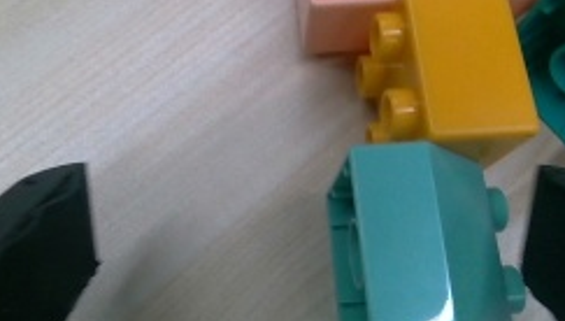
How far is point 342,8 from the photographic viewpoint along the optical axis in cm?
10.2

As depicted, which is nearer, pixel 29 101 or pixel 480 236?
pixel 480 236

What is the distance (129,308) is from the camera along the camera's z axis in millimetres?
105

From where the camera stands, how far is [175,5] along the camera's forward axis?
128 millimetres

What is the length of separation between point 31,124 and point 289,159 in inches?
2.43

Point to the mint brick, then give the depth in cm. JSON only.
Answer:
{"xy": [419, 238], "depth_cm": 8.1}

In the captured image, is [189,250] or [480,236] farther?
[189,250]

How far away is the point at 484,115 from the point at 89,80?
8.9cm

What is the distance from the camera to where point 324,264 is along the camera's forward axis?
0.109m

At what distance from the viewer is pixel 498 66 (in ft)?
0.294

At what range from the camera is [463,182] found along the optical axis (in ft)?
0.290

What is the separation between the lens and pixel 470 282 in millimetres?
82

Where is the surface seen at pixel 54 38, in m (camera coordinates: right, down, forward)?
(-0.057, -0.031, 0.124)

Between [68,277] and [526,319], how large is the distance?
9.1 centimetres

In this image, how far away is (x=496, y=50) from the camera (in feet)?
0.297

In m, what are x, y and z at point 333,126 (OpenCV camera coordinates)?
(0.012, -0.008, 0.119)

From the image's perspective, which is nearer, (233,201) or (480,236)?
(480,236)

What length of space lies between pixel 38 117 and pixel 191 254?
0.050 meters
